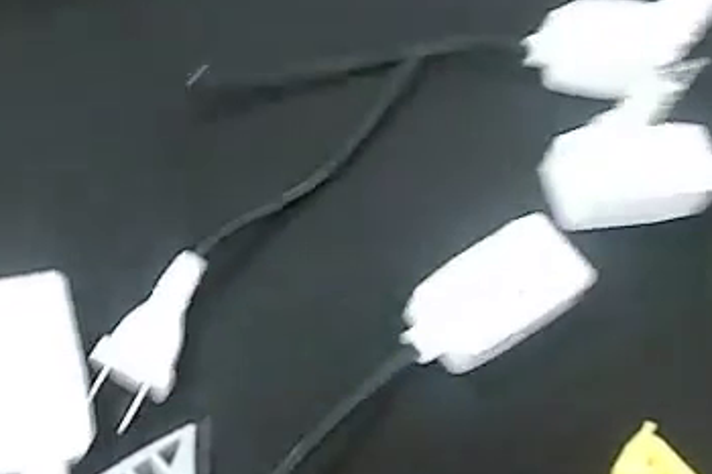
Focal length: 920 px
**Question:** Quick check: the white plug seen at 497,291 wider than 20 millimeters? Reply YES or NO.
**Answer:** YES

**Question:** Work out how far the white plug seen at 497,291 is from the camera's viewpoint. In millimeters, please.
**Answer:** 273 millimeters, roughly.

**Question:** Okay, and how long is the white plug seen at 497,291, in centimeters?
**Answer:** 5.9 centimeters, roughly.

